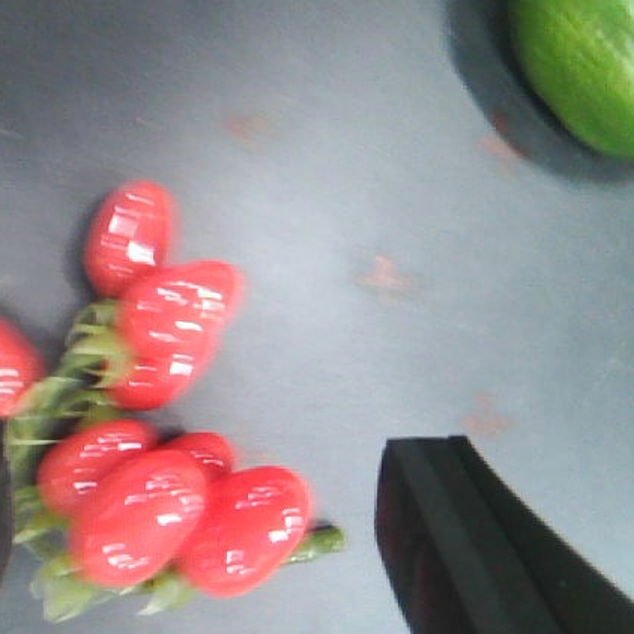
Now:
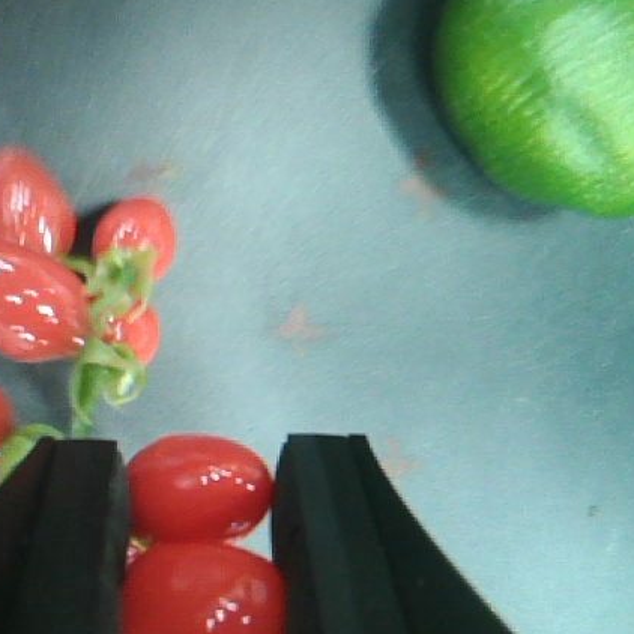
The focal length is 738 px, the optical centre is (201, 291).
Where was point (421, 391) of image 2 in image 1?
[511, 347]
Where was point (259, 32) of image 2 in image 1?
out of view
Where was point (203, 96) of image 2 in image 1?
[289, 53]
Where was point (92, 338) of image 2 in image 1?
moved
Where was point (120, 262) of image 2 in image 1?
moved
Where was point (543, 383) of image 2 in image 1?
out of view
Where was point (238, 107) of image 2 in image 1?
[321, 63]
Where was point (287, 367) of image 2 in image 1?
[375, 316]
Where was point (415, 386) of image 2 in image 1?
[504, 342]
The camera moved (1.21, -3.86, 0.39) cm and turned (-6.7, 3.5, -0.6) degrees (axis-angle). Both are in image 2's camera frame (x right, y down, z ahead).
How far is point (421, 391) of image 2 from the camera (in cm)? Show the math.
Match in image 1: (511, 347)
Lens distortion: small
With the camera's turn undone = (511, 347) rotated by (6.7, -3.5, 0.6) degrees = (458, 263)
Parallax in y = 263 - 391 = -128 px
Pixels from centre = 263 - 291 = -28 px
Depth = (focal length * move down - pixels from centre * move ahead) / parallax = (738 * (-3.86) - (-28) * 0.39) / (-128) = (-2848.68 - (-10.92)) / (-128) = -2837.76 / (-128) = 22.2 cm
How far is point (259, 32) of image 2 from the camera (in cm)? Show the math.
Match in image 1: out of view, so can't triangulate
Depth by eye ~ 19.7 cm
